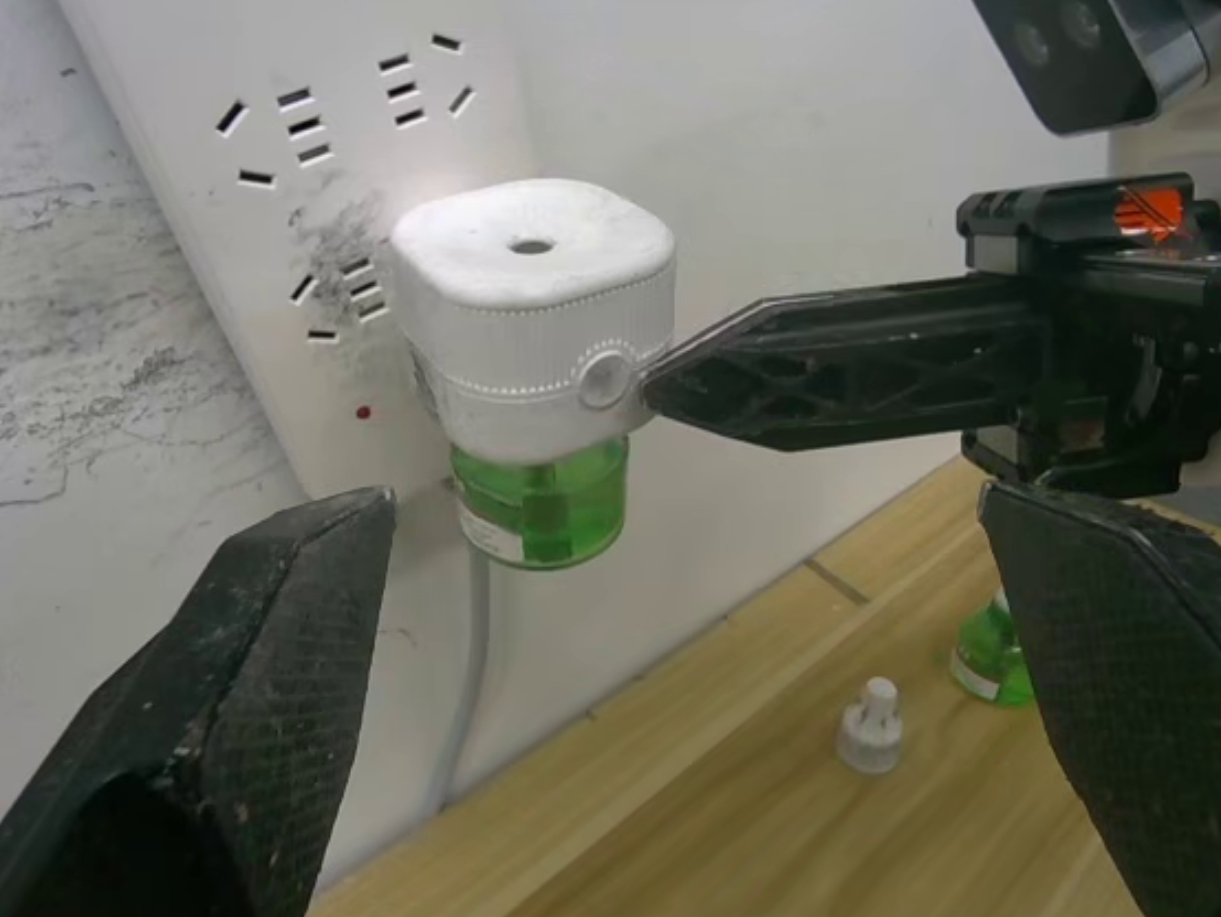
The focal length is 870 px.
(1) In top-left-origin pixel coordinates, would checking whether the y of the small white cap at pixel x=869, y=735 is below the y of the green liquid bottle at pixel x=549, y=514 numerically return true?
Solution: no
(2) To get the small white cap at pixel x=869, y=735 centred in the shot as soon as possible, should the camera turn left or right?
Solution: right
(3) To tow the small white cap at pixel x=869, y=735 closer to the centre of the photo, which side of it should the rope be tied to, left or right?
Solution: left
